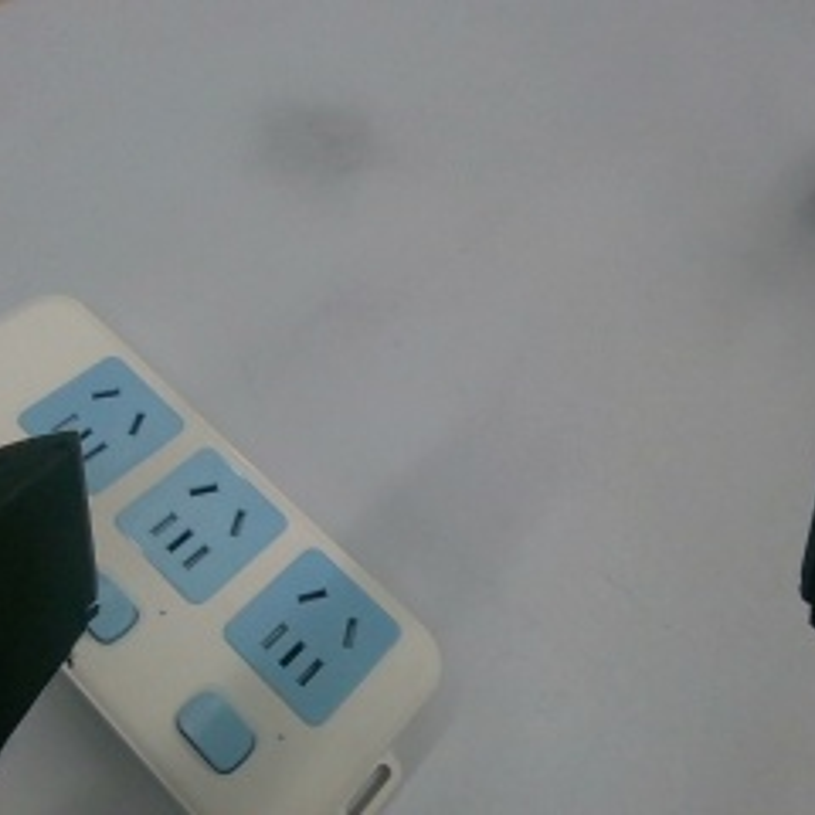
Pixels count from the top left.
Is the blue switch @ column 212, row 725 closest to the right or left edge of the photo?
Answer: left
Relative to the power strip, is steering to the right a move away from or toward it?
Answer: away from
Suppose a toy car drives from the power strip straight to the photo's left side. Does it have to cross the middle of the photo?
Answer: no
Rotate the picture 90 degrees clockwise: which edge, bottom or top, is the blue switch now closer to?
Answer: top
